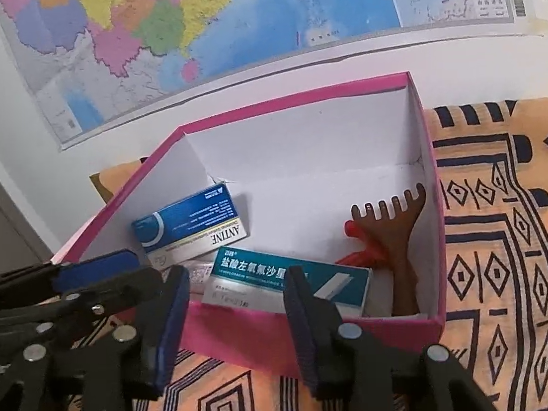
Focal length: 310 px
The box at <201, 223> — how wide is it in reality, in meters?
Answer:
Around 0.060 m
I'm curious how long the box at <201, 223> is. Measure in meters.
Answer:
Around 0.107 m
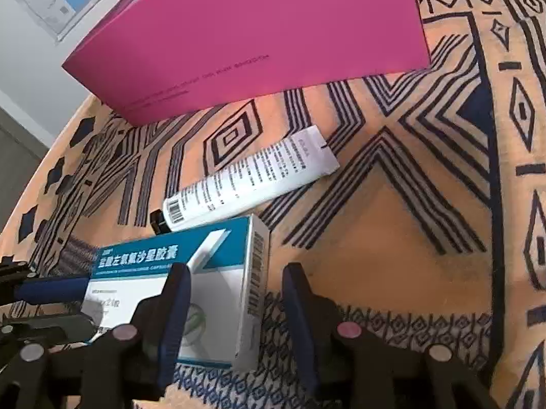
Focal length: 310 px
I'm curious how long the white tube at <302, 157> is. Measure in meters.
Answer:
Around 0.097 m
